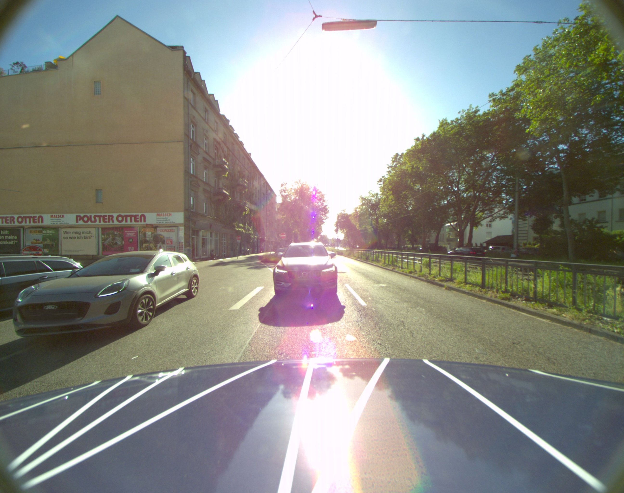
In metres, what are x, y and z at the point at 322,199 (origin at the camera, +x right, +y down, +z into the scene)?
(2.60, -13.78, 61.78)

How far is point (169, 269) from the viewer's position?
585cm

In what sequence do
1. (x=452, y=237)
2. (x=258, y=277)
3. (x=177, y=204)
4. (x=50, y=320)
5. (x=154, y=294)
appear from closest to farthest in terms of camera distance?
(x=50, y=320)
(x=154, y=294)
(x=258, y=277)
(x=177, y=204)
(x=452, y=237)

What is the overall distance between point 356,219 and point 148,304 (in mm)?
70021

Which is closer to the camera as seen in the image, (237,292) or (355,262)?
(237,292)

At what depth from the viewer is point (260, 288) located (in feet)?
28.3

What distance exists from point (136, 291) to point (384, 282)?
8.27m

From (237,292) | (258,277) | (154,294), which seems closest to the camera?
(154,294)

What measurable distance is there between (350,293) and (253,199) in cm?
3972

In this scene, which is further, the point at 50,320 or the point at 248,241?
the point at 248,241

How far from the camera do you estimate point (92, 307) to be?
3674 millimetres

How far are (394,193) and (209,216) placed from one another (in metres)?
26.0

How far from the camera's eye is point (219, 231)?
27217 mm

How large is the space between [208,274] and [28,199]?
2340cm

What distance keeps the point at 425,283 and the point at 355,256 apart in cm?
1689

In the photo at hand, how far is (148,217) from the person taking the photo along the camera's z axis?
20.0 metres

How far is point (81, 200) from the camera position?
20699mm

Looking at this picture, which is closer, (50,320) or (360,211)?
(50,320)

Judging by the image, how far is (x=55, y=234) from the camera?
68.5 feet

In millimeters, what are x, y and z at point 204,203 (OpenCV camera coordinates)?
(-11647, -4859, 23555)

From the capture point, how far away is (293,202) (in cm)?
5489

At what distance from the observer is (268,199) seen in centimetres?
5672

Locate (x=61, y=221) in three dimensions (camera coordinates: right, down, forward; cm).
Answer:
(-2399, -266, 2092)
